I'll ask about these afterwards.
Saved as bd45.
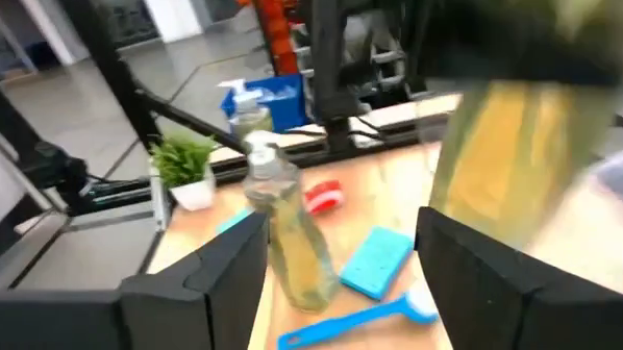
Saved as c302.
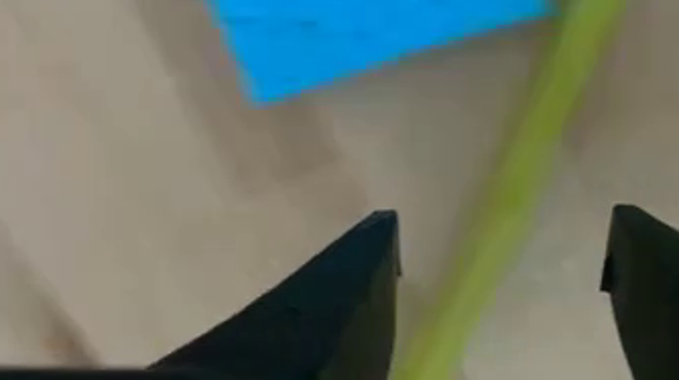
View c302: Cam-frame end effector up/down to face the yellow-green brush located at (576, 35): up
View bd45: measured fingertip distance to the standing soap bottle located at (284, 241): 28 cm
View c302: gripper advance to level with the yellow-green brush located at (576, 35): 3 cm
